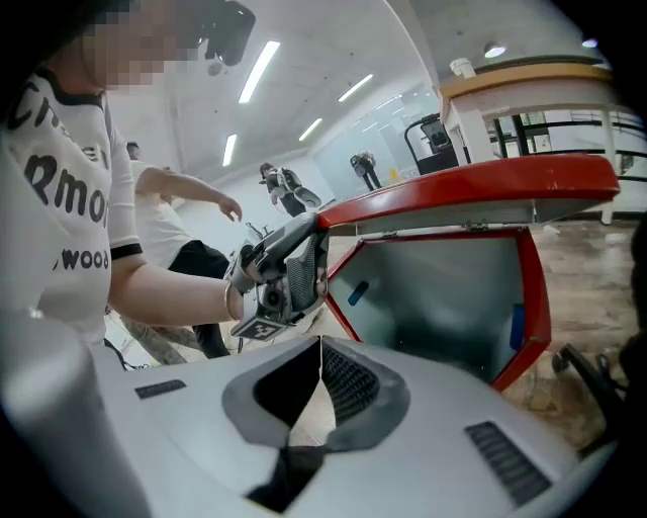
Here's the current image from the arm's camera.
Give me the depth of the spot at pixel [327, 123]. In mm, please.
About 4690 mm.

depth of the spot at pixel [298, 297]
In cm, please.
18.9 cm from the camera.

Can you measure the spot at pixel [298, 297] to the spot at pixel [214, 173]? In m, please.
About 5.561 m.

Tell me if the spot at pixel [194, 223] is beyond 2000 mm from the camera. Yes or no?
Yes.

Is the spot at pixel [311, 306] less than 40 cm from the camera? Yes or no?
Yes.

